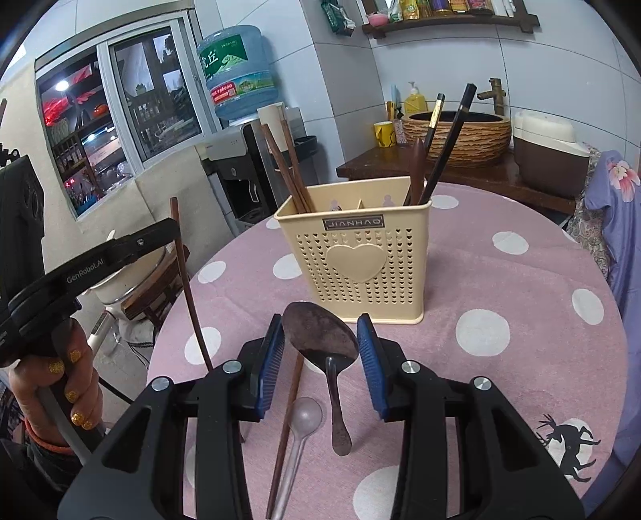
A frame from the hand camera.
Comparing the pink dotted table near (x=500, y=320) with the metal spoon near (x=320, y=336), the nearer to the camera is the metal spoon.
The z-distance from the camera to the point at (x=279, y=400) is 23.3 cm.
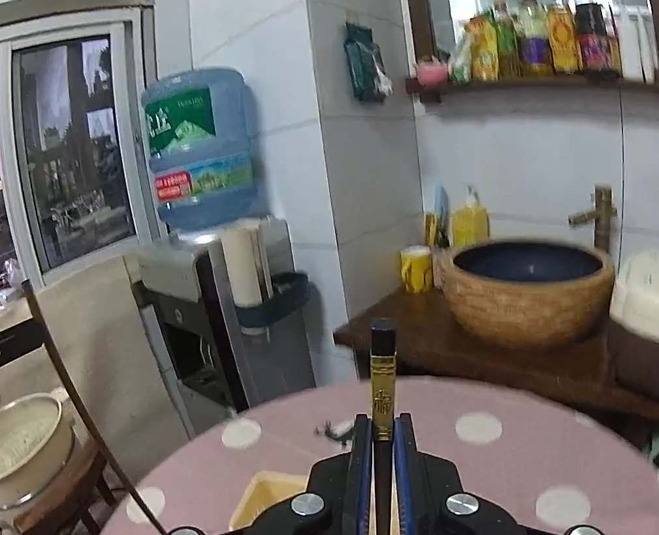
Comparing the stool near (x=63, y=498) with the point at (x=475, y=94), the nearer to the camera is the stool near (x=63, y=498).
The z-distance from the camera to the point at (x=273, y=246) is 99.9 cm.
